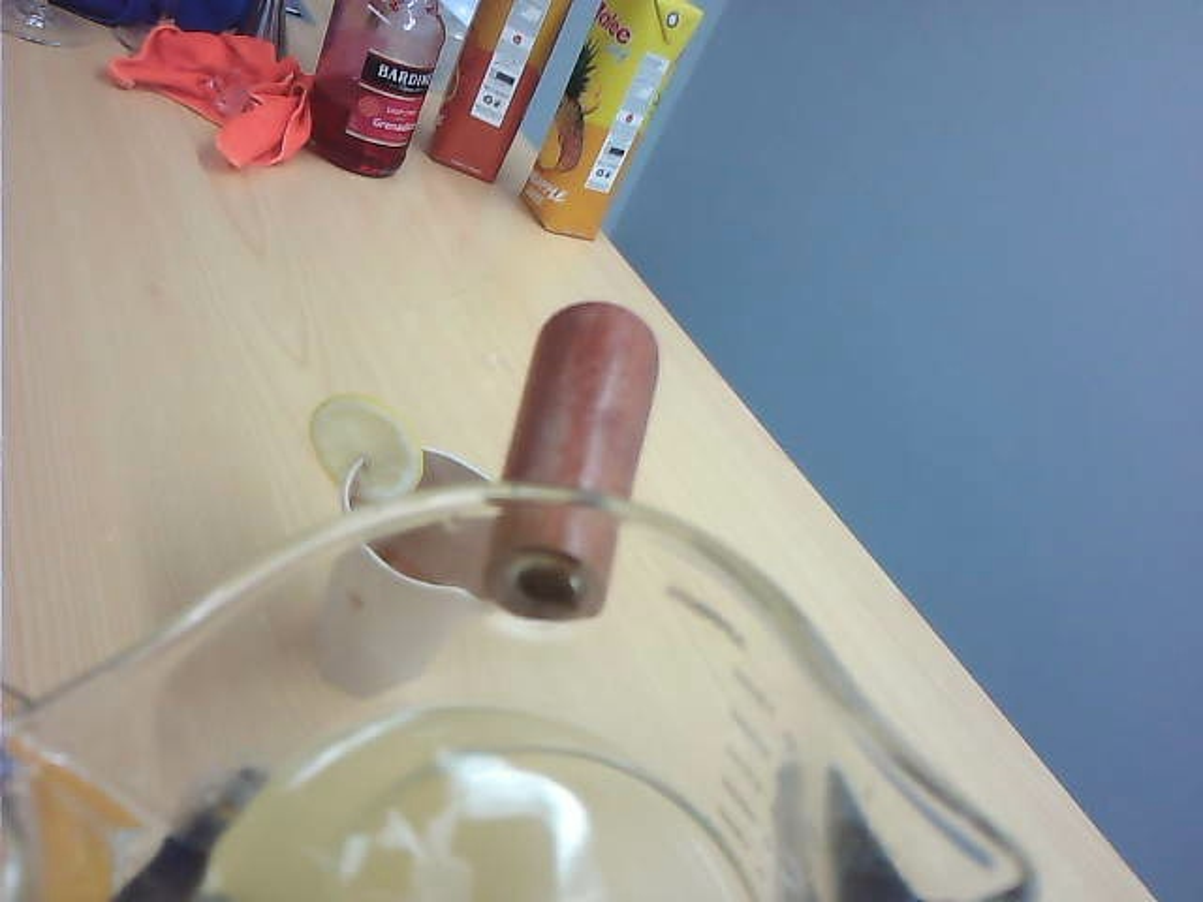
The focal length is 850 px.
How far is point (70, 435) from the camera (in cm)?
40.5
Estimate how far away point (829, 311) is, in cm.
189.3
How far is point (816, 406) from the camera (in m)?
1.92
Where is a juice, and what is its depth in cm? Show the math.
Position in the image: (636, 38)
Edges: (566, 91), (644, 129)
Size in pixels = sqrt((644 - 566)^2 + (129 - 91)^2) = 87 px
Physical size: about 7.8 cm
Depth = focal length * physical size / size in pixels = 850 * 7.8 / 87 = 76.2 cm
